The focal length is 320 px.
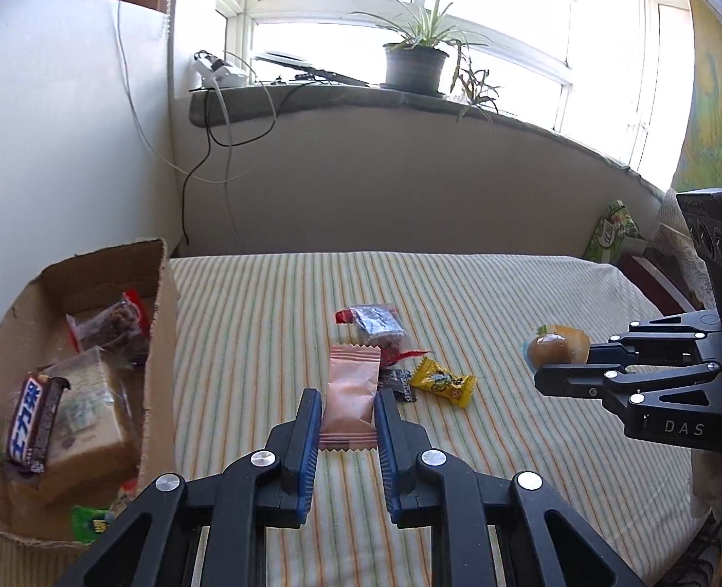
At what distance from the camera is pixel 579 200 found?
0.736m

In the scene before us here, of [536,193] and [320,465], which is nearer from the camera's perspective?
[320,465]

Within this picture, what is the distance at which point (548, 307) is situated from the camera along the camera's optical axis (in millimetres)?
321

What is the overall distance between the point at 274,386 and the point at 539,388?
0.175 meters

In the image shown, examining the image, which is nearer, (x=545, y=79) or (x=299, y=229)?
(x=299, y=229)

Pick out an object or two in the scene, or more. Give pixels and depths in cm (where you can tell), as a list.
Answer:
- dark snack bag (112, 325): 17.1 cm
- yellow candy (444, 381): 22.1 cm
- wrapped cake (87, 423): 12.2 cm
- pink snack packet (352, 389): 12.1 cm
- clear red-edged bag (375, 327)
- chocolate bar (33, 428)

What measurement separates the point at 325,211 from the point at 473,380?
510 mm

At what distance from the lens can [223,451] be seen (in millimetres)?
165

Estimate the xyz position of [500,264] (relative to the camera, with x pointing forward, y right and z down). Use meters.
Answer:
(0.383, 0.182, -0.040)

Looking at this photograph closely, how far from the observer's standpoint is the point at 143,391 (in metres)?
0.183

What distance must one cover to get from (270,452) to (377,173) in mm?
623

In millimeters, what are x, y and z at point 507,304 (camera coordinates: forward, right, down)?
(321, 162, 10)

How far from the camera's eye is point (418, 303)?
0.997 feet

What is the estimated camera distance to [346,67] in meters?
1.077

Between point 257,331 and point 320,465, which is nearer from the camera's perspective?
point 320,465

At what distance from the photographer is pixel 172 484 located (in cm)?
5.8

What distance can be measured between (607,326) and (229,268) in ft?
1.494

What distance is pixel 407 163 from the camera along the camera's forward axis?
62.1cm
